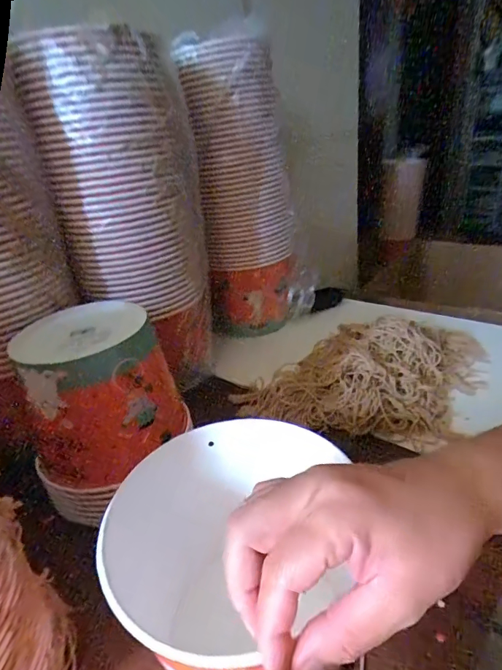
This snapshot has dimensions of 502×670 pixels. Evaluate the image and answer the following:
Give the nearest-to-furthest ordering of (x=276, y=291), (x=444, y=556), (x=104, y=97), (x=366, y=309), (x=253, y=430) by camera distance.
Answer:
(x=444, y=556), (x=253, y=430), (x=104, y=97), (x=276, y=291), (x=366, y=309)

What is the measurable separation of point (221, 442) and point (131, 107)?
0.352 meters

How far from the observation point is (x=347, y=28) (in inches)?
9.66

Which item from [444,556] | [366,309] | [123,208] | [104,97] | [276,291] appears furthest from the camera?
[366,309]

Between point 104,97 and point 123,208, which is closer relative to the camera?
point 104,97

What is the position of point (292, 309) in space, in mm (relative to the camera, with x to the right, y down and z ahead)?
(76, -45, 746)

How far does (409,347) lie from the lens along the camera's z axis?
0.564 m

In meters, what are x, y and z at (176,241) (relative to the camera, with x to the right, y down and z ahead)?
(-0.093, -0.116, 0.515)

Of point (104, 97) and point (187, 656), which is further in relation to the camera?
point (104, 97)

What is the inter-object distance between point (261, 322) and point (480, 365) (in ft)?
1.141

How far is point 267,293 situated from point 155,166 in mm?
305

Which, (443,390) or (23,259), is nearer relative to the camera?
(23,259)

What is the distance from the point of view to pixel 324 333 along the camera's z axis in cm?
77.7

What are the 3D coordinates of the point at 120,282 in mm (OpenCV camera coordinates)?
(-157, -64, 499)

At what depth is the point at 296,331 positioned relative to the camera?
760 mm

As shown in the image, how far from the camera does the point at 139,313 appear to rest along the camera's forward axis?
16.62 inches

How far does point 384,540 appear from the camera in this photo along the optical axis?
0.545 ft

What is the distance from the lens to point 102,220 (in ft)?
1.535

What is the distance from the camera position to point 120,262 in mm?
491

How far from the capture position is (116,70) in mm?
405

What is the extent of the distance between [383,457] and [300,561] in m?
0.345

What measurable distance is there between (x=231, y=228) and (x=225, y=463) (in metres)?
0.445

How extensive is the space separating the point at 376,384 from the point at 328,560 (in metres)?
0.352
